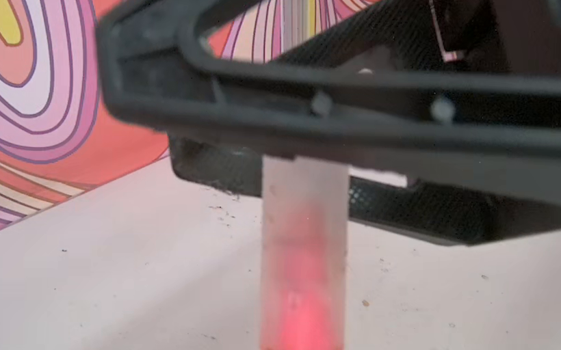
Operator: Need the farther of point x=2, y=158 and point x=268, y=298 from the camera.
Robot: Point x=2, y=158.
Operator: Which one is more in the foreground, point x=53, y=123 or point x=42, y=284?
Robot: Point x=42, y=284.
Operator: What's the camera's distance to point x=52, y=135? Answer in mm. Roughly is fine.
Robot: 587 mm.
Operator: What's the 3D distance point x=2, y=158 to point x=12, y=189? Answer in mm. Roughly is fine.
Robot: 38 mm.
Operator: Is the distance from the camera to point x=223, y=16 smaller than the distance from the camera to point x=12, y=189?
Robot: Yep.
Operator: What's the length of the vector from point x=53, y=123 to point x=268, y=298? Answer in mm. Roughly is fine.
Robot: 588 mm.
